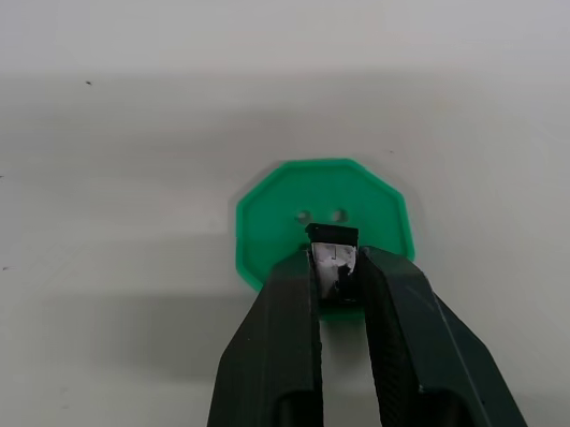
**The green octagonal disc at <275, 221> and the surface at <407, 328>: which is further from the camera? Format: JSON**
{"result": "green octagonal disc at <275, 221>"}

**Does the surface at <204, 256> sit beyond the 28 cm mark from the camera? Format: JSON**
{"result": false}

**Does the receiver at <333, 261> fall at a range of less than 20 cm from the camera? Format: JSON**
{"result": true}

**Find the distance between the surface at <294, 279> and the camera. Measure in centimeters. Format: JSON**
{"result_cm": 7.8}

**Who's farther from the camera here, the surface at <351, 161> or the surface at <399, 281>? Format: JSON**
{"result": "surface at <351, 161>"}

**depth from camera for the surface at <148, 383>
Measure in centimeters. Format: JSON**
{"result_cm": 10.3}

